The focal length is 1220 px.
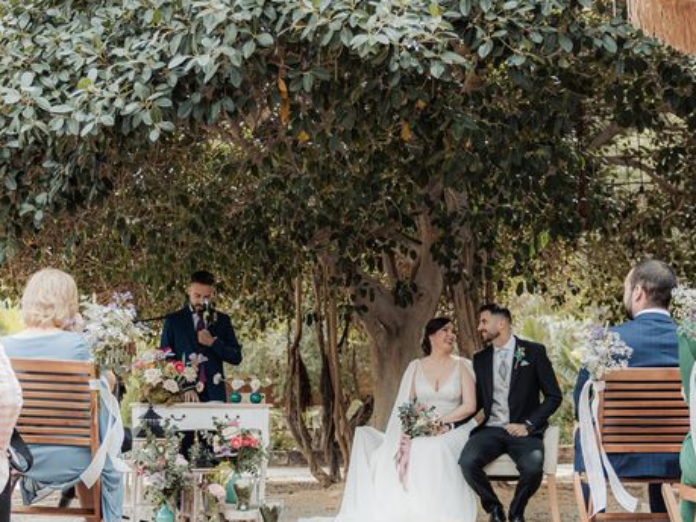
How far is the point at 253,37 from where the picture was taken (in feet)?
24.2

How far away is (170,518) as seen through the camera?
8.29 meters

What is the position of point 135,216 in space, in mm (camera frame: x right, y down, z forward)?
(-1989, -419, 11460)

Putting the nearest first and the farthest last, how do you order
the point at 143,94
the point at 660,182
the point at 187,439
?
the point at 143,94 → the point at 187,439 → the point at 660,182

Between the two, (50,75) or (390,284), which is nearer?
(50,75)

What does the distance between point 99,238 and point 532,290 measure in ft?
14.3

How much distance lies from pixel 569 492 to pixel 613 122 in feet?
14.9

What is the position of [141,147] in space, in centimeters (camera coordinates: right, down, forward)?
(-143, -78, 845)

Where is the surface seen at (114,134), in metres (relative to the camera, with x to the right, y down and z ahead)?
(-1.59, -0.86, 8.31)

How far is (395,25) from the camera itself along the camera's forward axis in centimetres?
700

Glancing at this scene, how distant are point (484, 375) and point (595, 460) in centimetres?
333

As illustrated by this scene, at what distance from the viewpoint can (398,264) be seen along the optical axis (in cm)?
1224

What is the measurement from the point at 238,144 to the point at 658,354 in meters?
4.91

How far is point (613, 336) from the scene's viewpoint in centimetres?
596

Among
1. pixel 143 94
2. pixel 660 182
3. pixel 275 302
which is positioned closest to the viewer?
pixel 143 94

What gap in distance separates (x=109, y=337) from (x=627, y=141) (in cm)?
732

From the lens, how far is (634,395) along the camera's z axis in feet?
20.0

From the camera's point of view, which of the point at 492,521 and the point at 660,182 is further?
the point at 660,182

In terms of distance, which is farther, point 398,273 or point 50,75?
point 398,273

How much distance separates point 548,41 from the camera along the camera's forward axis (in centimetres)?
750

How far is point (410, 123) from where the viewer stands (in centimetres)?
850

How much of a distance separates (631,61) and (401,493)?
11.1 ft

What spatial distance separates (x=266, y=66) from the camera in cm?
768
